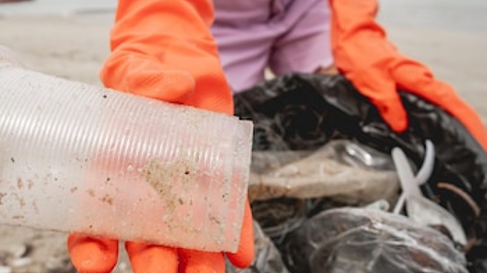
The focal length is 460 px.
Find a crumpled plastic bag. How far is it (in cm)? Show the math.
Pixel: (373, 258)
Edge pixels: (283, 248), (466, 268)
Size in the image = √((466 − 283)² + (268 − 248)²) = 184 px
Real size ≈ 13.5 cm
Depth = focal length × real size / size in the image = 460 × 13.5 / 184 = 33.8 cm
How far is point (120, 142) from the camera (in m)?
0.24
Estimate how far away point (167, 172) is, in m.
0.24
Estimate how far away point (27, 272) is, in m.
0.47
